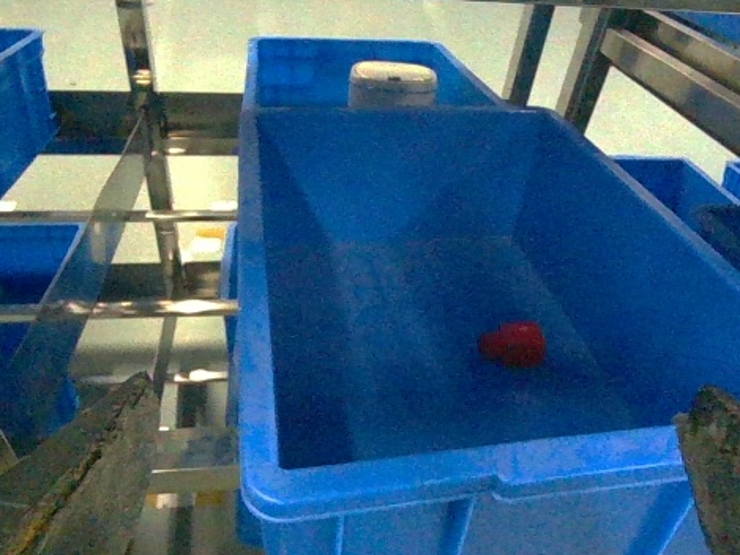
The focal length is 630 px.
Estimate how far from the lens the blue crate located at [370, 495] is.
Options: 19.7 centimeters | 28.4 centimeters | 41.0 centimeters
28.4 centimeters
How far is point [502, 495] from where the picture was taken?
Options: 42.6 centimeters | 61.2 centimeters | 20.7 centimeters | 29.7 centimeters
29.7 centimeters
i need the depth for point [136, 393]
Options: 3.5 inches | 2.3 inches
3.5 inches
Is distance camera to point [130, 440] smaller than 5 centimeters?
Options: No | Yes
No
